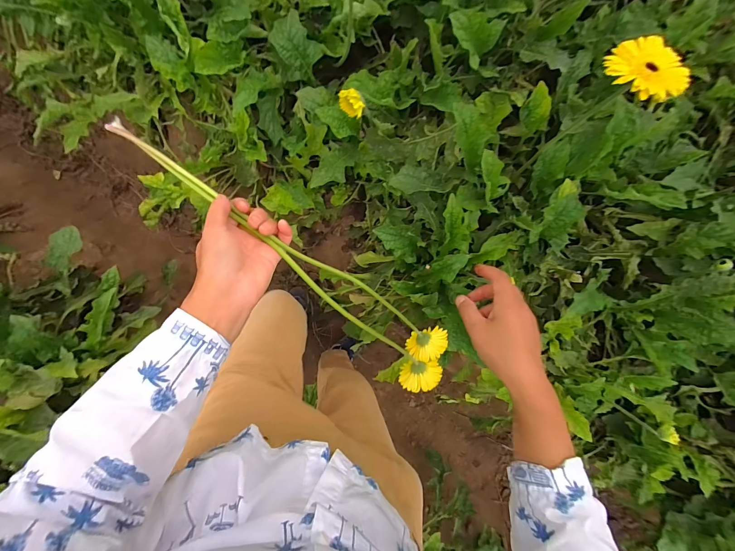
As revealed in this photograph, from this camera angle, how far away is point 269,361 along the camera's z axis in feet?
1.868

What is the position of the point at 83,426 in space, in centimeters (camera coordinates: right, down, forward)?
(-22.0, 11.7, 24.8)

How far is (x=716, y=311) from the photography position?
1.949 feet

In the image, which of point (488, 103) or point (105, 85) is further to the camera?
point (105, 85)

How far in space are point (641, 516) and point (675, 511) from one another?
0.750m

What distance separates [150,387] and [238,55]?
697 mm

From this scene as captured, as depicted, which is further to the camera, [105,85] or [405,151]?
[105,85]

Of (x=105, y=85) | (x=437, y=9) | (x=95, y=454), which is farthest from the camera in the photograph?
(x=105, y=85)

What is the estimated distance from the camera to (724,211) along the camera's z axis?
64.3 centimetres

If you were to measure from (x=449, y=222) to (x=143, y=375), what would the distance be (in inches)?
22.15

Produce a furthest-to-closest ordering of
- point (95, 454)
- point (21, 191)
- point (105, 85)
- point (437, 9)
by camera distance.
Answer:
point (21, 191), point (105, 85), point (437, 9), point (95, 454)

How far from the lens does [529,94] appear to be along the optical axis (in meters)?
0.622

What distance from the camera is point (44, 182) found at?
1210 mm

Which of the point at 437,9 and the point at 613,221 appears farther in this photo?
the point at 613,221

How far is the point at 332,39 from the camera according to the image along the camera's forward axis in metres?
0.691

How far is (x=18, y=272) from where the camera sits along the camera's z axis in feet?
3.213

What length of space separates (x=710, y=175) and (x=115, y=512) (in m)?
1.264

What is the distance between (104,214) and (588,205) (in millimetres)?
1606

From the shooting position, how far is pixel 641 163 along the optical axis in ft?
2.229

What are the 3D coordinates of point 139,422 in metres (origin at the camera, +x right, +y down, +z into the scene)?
(-0.183, 0.118, 0.257)

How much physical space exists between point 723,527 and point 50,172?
2.460 m

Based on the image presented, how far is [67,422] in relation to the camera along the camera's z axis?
24.9 centimetres

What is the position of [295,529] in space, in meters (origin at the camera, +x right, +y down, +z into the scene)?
(-0.057, 0.202, 0.254)
